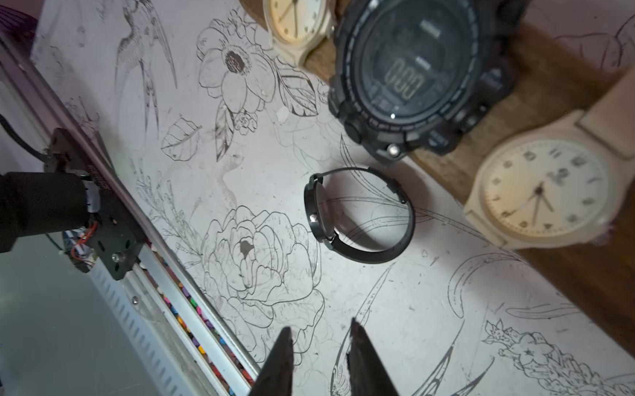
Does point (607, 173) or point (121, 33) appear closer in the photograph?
point (607, 173)

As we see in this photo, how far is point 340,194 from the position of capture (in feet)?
0.612

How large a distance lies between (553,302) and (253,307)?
21.6 centimetres

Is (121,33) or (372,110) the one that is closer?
(372,110)

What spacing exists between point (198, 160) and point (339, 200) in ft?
0.486

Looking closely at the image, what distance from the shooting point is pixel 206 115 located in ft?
0.771

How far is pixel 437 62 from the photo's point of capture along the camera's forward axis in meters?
0.069

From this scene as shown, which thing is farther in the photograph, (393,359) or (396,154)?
(393,359)

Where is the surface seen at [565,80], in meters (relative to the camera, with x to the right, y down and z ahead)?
(0.070, -0.031, 0.069)

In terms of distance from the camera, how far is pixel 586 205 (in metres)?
0.065

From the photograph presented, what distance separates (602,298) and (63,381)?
59.8 centimetres

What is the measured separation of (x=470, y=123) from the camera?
7.2cm

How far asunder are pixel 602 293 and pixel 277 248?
184mm

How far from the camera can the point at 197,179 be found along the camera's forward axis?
9.62 inches

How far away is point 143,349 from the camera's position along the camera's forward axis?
289 millimetres

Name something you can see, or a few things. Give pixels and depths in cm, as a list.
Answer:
- beige watch (297, 13): 9.7 cm
- chunky black digital watch (409, 66): 7.3 cm
- slim black watch (355, 218): 18.3 cm

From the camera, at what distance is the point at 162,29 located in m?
0.251

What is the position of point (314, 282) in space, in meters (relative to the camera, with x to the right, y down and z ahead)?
(-0.003, 0.064, 0.200)
